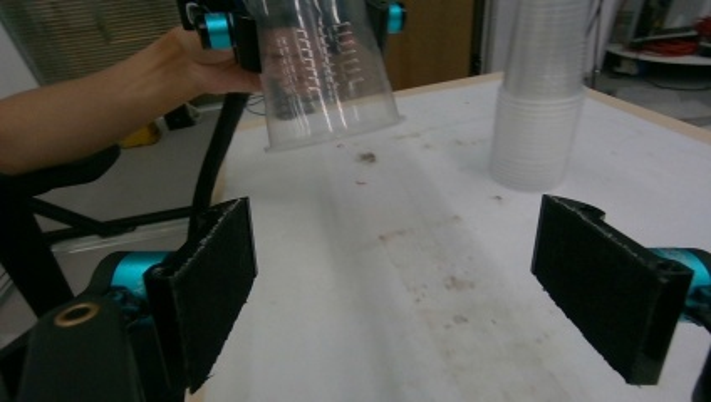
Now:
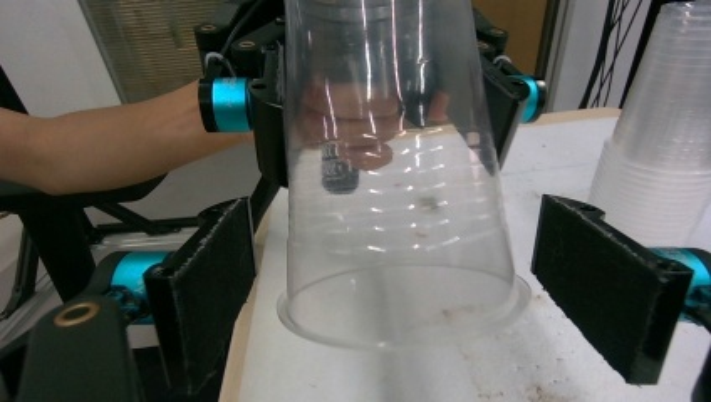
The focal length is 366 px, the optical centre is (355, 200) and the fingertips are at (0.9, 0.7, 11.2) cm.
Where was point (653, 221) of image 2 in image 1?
[539, 148]
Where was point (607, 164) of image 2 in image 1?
[502, 105]
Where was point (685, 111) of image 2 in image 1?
[549, 51]
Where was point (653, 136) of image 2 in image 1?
[529, 75]
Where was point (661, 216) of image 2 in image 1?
[545, 141]
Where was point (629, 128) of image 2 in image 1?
[513, 72]
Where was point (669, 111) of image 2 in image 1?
[539, 52]
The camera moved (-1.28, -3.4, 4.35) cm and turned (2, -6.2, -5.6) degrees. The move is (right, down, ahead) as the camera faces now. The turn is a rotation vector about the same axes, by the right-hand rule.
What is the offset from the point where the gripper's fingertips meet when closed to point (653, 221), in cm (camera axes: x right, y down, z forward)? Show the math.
Match in image 1: (539, 148)
Lens distortion: small
With the camera's turn undone = (539, 148) rotated by (-2, 6.2, 5.6) degrees = (595, 179)
Shift in x = 595 − 653 = -58 px
Pixels from centre = 595 − 355 = 240 px
Depth = (focal length × move right − pixels from centre × move ahead) ÷ shift = (366 × (-1.28) − 240 × 4.35) ÷ (-58) = (-468.48 − 1044) ÷ (-58) = -1512.48 ÷ (-58) = 26.1 cm
Right of the camera ≈ 21.5 cm
Down from the camera ≈ 1.5 cm
From the fingertips = (right, down, depth) − fingertips = (21.5, 1.5, 26.1) − (0.9, 0.7, 11.2) = (20.6, 0.8, 14.9) cm
Is that point where the fingertips would close? no
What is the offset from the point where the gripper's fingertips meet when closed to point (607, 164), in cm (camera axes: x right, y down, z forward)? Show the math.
Match in image 1: (502, 105)
Lens distortion: small
With the camera's turn undone = (502, 105) rotated by (-2, 6.2, 5.6) degrees = (557, 131)
Shift in x = 557 − 607 = -50 px
Pixels from centre = 557 − 355 = 202 px
Depth = (focal length × move right − pixels from centre × move ahead) ÷ shift = (366 × (-1.28) − 202 × 4.35) ÷ (-50) = (-468.48 − 878.7) ÷ (-50) = -1347.18 ÷ (-50) = 26.9 cm
Right of the camera ≈ 18.8 cm
Down from the camera ≈ -2.7 cm
From the fingertips = (right, down, depth) − fingertips = (18.8, -2.7, 26.9) − (0.9, 0.7, 11.2) = (17.9, -3.4, 15.7) cm
Is that point where the fingertips would close? no
